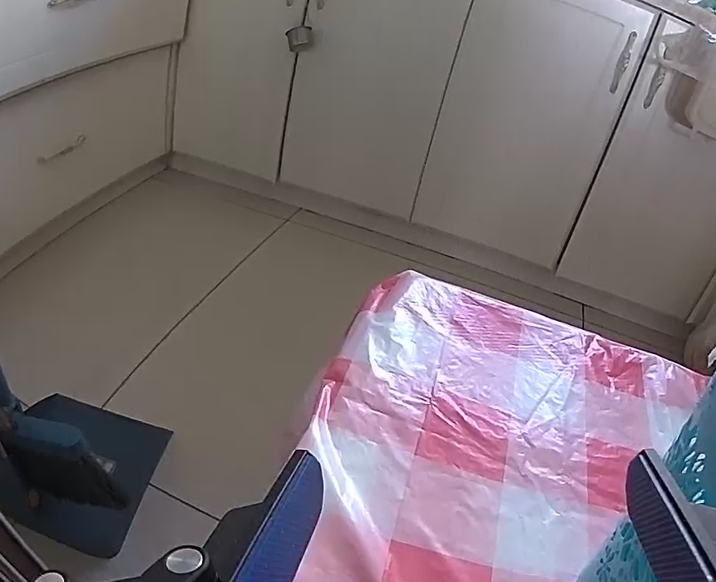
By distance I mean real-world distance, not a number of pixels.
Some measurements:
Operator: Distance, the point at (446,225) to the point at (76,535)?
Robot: 1.011 m
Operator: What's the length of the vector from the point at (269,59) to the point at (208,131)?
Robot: 0.286 m
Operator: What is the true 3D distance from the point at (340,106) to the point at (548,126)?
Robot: 0.476 m
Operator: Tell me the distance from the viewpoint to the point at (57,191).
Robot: 1.033 m
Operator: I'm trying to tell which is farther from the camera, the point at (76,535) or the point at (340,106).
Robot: the point at (340,106)
